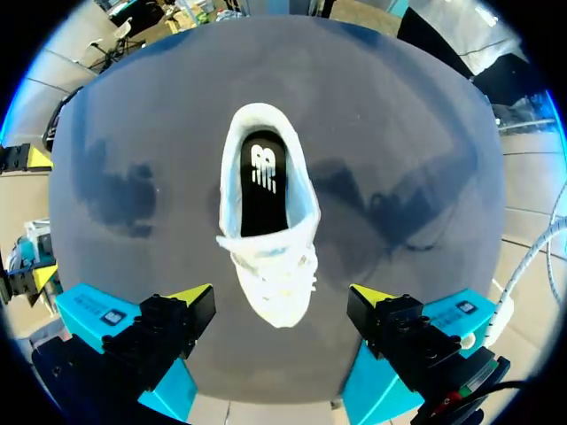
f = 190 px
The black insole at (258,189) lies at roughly 229 mm from the camera.
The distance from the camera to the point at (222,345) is 298 mm.
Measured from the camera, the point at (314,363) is 305 mm away.
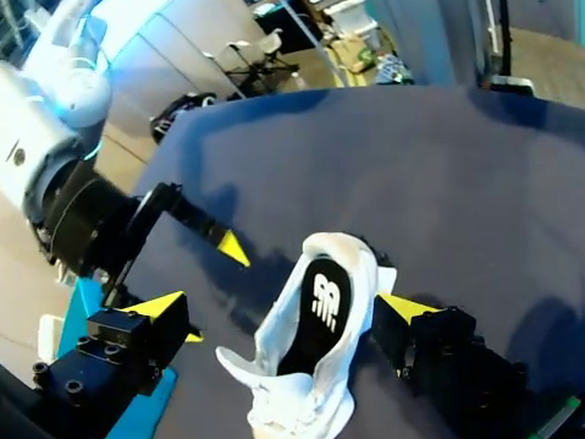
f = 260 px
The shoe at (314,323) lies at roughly 258 mm from the camera.
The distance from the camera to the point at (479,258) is 238 mm.
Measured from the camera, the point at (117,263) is 191 mm away.
